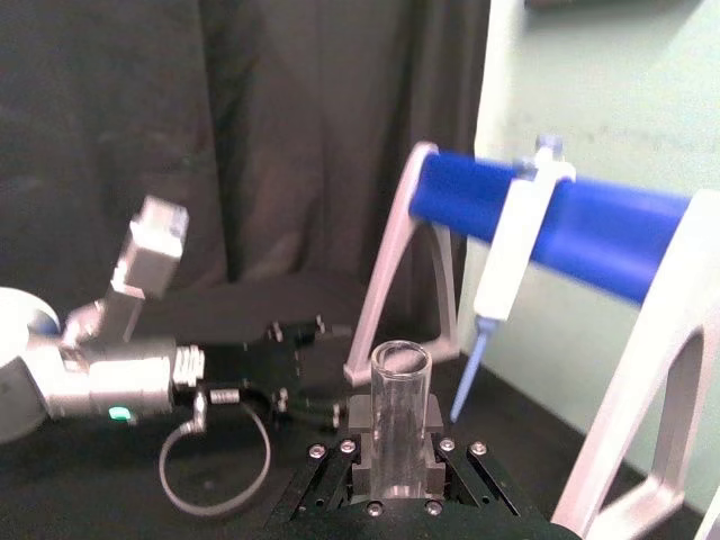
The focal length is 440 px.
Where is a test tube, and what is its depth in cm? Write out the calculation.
Pixel: (399, 420)
Edge pixels: (372, 420), (426, 420)
Size in pixels = 426 − 372 = 54 px
Real size ≈ 1.6 cm
Depth = focal length × real size / size in pixels = 440 × 1.6 / 54 = 13.0 cm
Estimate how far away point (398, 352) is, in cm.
13.8
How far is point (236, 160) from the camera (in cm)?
71.9
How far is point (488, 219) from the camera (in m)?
0.385
